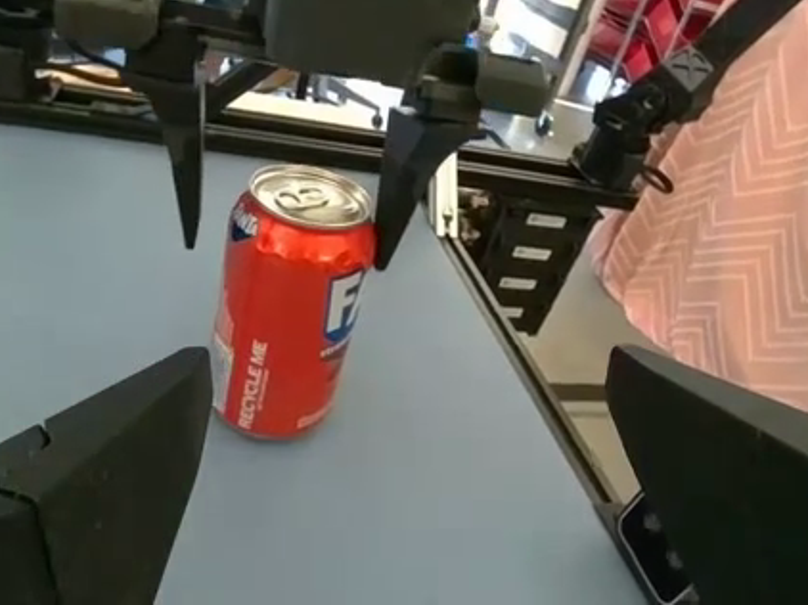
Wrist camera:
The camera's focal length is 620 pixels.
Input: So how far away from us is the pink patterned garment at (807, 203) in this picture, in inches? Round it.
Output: 76 inches.
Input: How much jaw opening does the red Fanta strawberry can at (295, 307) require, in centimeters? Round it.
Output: The red Fanta strawberry can at (295, 307): about 6 centimeters.
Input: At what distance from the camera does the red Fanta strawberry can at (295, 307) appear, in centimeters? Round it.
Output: I'd estimate 26 centimeters.
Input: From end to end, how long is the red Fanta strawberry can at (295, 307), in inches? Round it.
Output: Roughly 5 inches.
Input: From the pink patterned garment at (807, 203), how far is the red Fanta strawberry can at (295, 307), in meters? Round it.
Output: About 2.24 meters.
